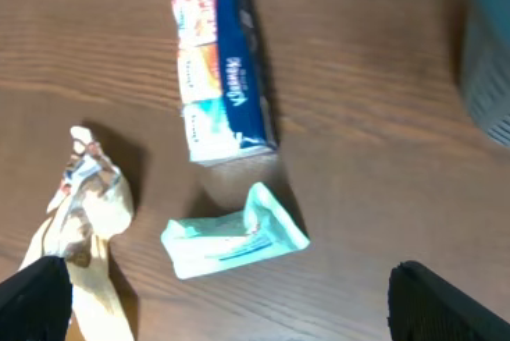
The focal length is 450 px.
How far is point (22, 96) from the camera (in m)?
0.544
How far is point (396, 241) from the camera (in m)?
0.397
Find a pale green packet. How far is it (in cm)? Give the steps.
Pixel: (213, 245)
Edges: (172, 262), (287, 212)
Size in pixels = sqrt((287 - 172)**2 + (262 - 212)**2) = 125 px
Actual size ~ 11.5 cm
Distance = focal length * actual size / size in pixels = 450 * 11.5 / 125 = 41.4 cm
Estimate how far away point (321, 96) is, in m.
0.443
